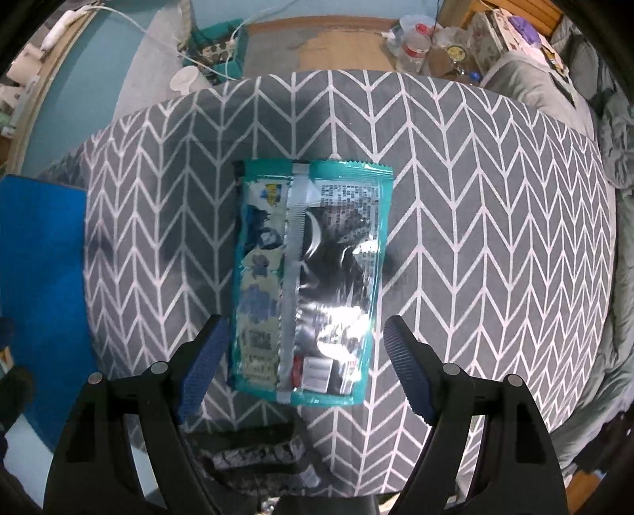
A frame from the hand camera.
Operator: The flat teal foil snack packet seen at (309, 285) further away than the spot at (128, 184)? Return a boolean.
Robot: False
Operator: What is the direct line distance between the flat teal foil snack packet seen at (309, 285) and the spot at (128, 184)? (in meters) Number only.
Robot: 0.177
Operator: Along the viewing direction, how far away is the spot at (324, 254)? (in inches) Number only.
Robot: 5.2
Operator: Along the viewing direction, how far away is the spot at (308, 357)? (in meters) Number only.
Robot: 0.141
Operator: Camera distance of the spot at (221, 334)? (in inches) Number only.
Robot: 4.0
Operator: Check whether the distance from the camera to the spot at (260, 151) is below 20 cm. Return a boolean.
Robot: True
